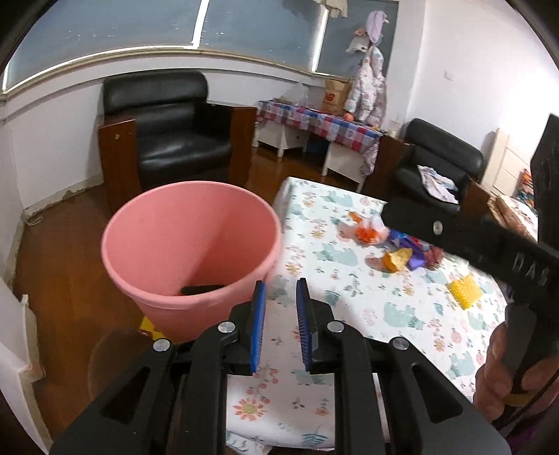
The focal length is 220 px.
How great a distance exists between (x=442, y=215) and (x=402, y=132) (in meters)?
2.128

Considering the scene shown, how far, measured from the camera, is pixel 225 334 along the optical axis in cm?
7.5

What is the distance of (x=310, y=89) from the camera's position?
2298mm

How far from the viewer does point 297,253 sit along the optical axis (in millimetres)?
283

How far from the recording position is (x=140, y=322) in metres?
0.593

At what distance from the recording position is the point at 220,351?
66mm

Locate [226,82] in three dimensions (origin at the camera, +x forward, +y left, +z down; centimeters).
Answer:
(153.8, 48.3, -131.4)

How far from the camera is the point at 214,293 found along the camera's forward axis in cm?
16.9

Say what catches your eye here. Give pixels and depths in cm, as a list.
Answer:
- desk [349, 298]: 24.1 cm
- pink bucket [190, 252]: 37.8 cm

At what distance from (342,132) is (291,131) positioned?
2.112ft

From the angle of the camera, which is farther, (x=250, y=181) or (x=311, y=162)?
(x=311, y=162)

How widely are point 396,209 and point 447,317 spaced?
9.90 inches

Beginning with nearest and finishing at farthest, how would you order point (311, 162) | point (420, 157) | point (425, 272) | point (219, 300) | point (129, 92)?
point (219, 300), point (425, 272), point (129, 92), point (420, 157), point (311, 162)

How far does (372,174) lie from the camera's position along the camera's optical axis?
4.796 feet

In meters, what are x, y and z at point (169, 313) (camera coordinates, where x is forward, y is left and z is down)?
(0.170, 0.103, 0.076)

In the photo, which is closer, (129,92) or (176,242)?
(176,242)

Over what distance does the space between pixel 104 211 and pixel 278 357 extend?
1.359 metres

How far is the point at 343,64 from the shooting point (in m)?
1.863
